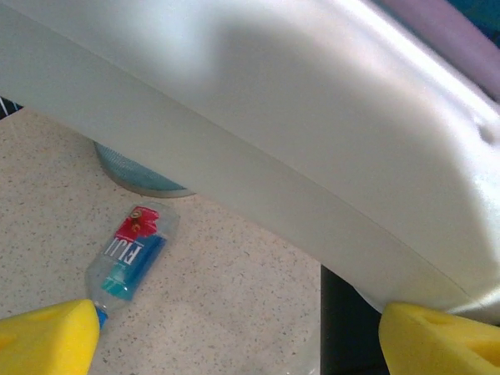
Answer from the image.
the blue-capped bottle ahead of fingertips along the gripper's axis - 19.1cm
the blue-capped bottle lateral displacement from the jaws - Left by 12.3cm
